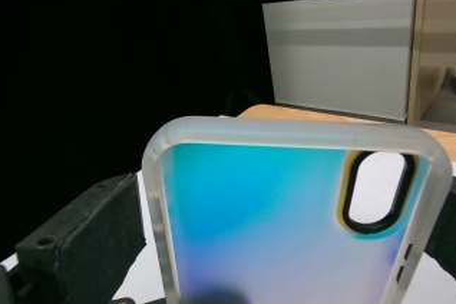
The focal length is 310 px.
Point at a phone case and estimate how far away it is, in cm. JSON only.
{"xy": [270, 255], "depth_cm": 8.2}
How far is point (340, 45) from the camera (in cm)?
143.0
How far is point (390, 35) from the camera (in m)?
1.273
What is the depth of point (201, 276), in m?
0.085
